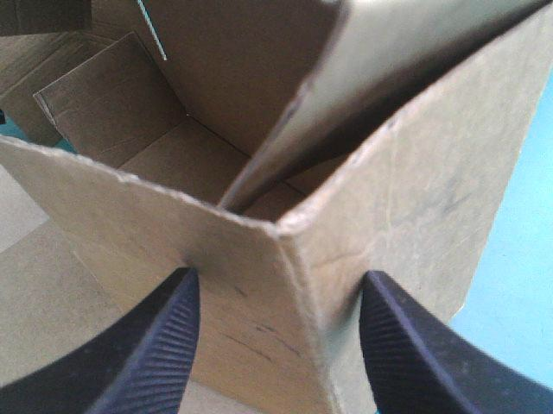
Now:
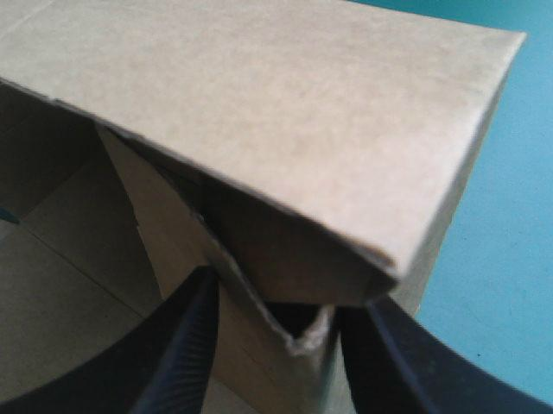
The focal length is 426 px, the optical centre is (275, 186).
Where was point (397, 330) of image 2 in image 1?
on the gripper
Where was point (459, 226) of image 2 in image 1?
[496, 252]
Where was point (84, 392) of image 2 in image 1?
on the gripper
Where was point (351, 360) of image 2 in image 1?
on the gripper
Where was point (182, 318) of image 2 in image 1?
on the gripper
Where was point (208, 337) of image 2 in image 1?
on the gripper
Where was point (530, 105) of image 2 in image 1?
out of view
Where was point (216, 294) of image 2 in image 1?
on the gripper
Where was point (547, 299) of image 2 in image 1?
out of view
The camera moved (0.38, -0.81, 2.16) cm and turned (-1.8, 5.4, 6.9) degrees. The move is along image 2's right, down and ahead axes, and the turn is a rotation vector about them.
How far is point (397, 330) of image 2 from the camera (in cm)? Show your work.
In image 1: it moves with the camera, so can't triangulate
Estimated depth ≈ 8.7 cm
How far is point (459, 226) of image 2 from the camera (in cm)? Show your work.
In image 1: (496, 252)
Lens distortion: small
Corrected for the turn = (496, 252) rotated by (1.8, -5.4, -6.9) degrees = (452, 212)
Disparity in y = 212 - 226 = -14 px
Pixels from centre = 212 - 186 = 26 px
Depth = (focal length * move down - pixels from centre * move ahead) / disparity = (426 * (-0.81) - 26 * 2.16) / (-14) = (-345.06 - 56.16) / (-14) = -401.22 / (-14) = 28.7 cm
